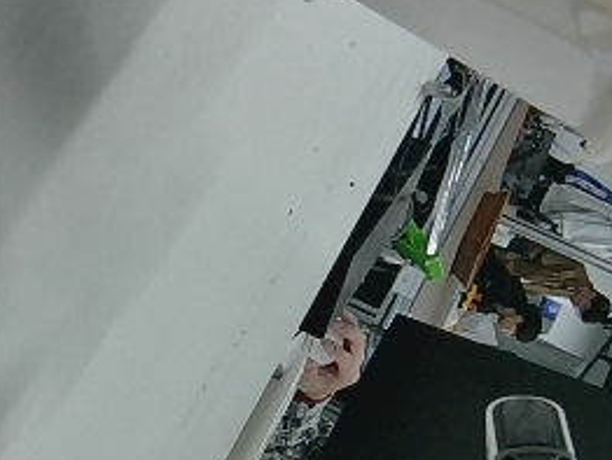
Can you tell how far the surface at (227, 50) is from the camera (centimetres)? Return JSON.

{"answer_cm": 31.4}

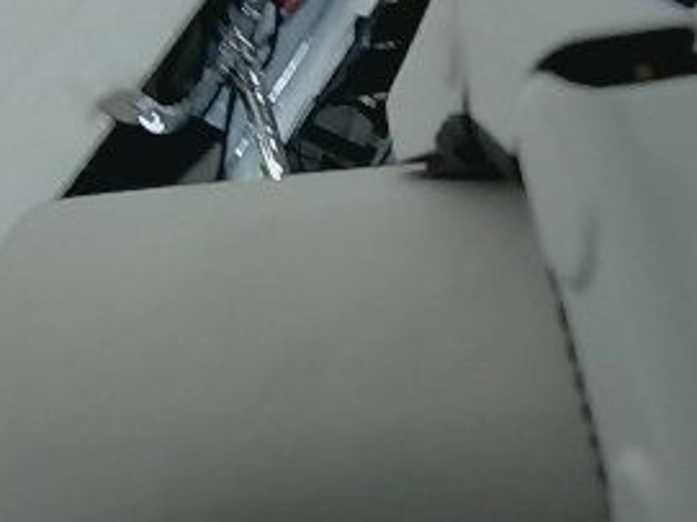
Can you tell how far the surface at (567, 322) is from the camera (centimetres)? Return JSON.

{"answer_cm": 9.6}

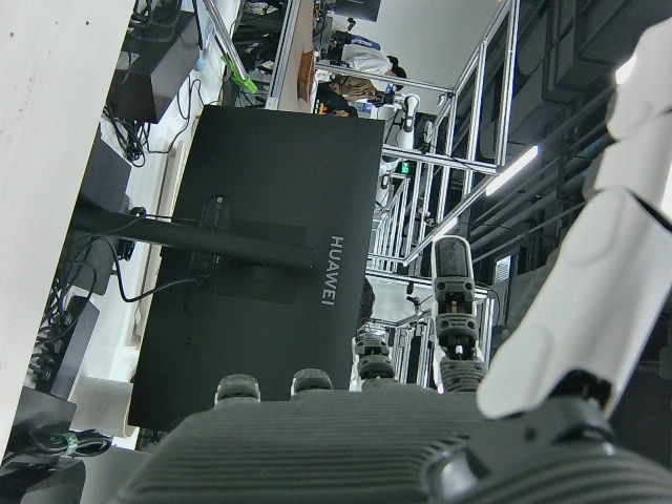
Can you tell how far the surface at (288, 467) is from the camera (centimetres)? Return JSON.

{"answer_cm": 9.0}

